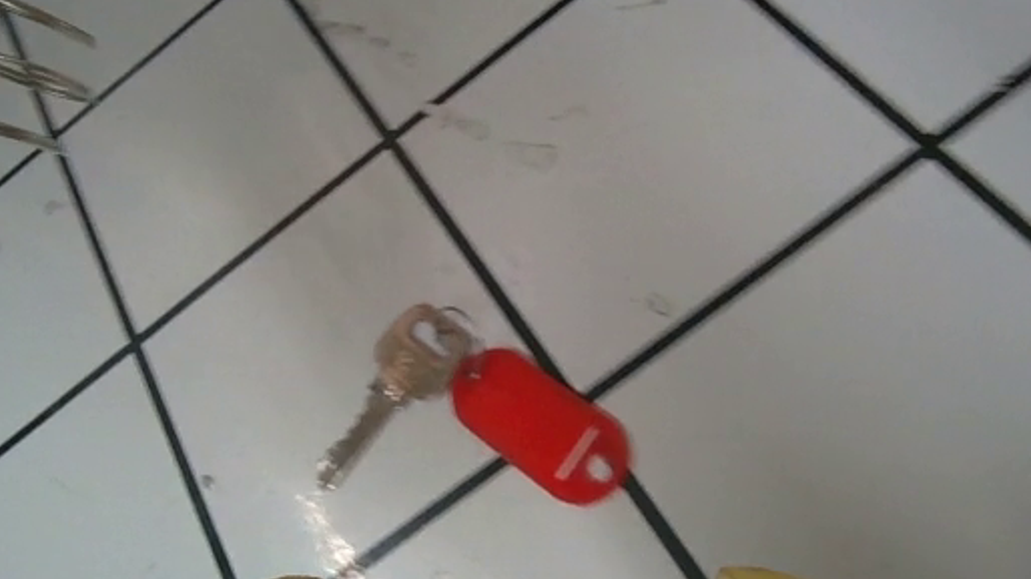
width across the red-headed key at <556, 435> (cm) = 2.2
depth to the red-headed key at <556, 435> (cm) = 18.5
